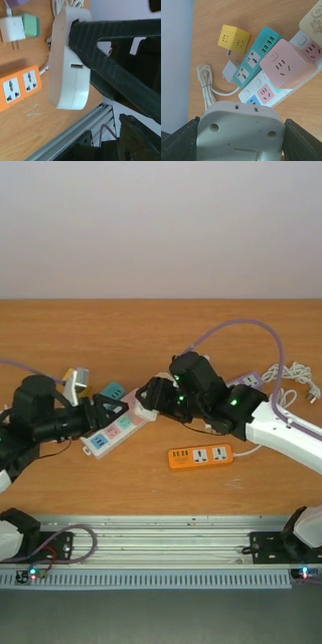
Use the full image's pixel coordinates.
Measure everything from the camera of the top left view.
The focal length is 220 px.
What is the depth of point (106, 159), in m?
0.46
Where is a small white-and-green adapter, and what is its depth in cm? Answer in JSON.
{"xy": [17, 27], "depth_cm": 38.9}
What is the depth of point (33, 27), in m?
0.43
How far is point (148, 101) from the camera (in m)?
0.12
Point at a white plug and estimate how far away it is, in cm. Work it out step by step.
Position in the image: (67, 60)
Edge pixels: (68, 109), (70, 6)
Span in the image = √((70 − 68)² + (109 − 6)²) = 103 px
True span ≈ 6.1 cm
Distance from the camera = focal length × true span / span in the image = 220 × 6.1 / 103 = 13.0 cm
